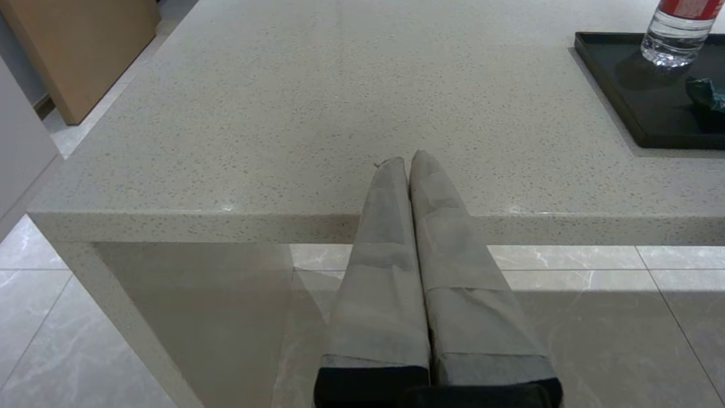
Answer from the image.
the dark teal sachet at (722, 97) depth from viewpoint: 492 millimeters
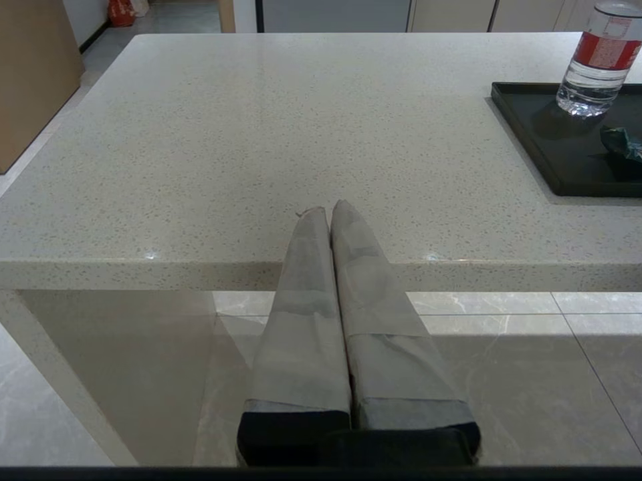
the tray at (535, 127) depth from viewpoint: 558 millimeters
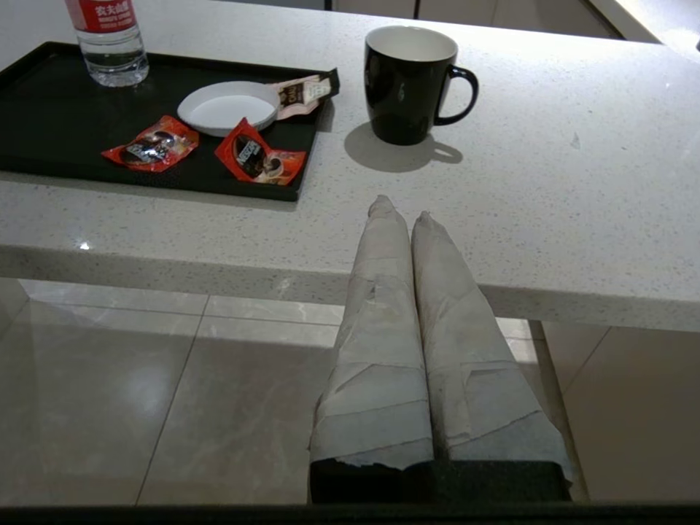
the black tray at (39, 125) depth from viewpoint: 466 millimeters
